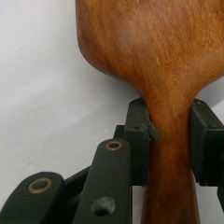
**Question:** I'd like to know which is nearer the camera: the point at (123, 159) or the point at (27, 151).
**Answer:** the point at (123, 159)

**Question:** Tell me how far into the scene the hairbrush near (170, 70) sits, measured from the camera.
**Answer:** about 7.3 centimeters

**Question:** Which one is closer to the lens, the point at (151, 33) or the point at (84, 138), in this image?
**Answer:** the point at (151, 33)

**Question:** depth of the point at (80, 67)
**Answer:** about 12.8 centimeters

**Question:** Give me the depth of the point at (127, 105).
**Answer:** about 11.7 centimeters

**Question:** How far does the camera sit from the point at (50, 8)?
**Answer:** about 14.2 centimeters

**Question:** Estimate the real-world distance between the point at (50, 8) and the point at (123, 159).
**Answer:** about 12.2 centimeters

